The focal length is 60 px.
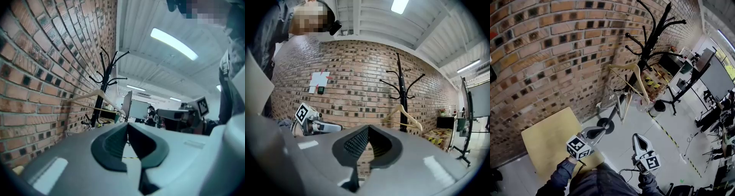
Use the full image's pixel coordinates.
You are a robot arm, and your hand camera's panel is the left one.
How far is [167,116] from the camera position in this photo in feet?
0.531

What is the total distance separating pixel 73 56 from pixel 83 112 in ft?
2.173

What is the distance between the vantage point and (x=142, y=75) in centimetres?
307.1

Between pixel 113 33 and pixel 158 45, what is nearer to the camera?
pixel 113 33

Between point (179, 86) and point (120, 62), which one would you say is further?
point (179, 86)

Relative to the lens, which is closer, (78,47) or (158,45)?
(78,47)

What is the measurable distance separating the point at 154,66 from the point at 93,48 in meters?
2.293

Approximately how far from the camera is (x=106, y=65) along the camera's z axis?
114.6 cm

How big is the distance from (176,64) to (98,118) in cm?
266.5

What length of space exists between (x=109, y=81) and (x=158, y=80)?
3329mm

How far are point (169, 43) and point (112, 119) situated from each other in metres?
2.197

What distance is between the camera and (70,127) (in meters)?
0.547

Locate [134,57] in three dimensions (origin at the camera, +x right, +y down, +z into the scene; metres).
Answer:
(0.402, -1.415, 2.004)

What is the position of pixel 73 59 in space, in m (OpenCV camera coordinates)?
(-0.369, -0.281, 0.369)

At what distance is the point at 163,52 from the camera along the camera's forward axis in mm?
1420

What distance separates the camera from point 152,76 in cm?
287.5

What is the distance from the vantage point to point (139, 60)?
2.074 metres

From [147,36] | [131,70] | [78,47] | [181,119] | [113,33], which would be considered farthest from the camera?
[131,70]

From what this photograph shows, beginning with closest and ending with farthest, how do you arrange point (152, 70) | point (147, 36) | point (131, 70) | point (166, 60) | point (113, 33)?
point (113, 33) < point (147, 36) < point (166, 60) < point (152, 70) < point (131, 70)

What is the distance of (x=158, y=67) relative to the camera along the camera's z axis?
2.015 meters

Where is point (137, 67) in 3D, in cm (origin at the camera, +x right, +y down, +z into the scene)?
(61.9, -130.7, 251.6)

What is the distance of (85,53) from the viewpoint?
0.463 meters

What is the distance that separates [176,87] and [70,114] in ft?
14.906
